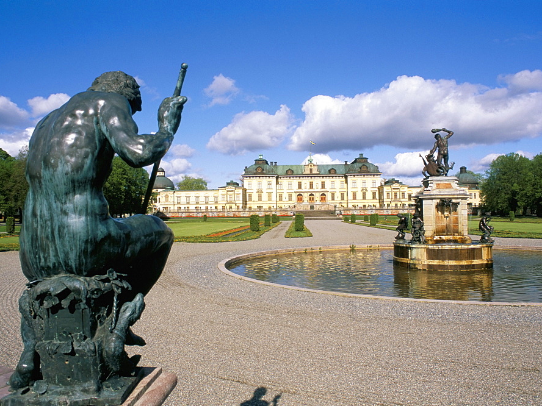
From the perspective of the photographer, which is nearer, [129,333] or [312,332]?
[129,333]

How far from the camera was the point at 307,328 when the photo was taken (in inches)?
223

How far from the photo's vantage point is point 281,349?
4.80 meters

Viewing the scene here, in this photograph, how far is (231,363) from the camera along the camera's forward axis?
436 centimetres

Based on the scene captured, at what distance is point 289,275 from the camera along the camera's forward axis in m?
11.6

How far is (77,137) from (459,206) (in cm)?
1331

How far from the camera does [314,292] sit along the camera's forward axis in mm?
8162

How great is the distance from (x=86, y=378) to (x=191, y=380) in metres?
2.03

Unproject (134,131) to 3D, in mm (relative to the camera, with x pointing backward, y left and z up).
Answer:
(-2189, 737, 384)

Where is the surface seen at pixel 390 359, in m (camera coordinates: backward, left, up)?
(-4.44, -1.31, -1.72)

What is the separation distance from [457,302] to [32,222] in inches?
268

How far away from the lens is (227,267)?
12986mm

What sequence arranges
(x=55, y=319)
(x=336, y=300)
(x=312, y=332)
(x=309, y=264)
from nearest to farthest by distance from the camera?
(x=55, y=319) → (x=312, y=332) → (x=336, y=300) → (x=309, y=264)

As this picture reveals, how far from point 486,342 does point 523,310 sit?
209cm

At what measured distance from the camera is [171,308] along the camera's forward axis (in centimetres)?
710

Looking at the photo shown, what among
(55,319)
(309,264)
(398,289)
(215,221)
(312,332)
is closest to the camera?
(55,319)

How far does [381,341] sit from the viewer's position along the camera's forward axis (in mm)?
5068

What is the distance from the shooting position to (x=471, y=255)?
39.0 ft

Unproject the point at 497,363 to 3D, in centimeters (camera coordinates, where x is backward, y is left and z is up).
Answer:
(-432, -242, -171)

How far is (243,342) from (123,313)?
125 inches

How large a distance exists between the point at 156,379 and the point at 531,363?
399cm

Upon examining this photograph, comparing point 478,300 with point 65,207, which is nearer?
point 65,207

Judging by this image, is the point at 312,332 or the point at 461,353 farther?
the point at 312,332
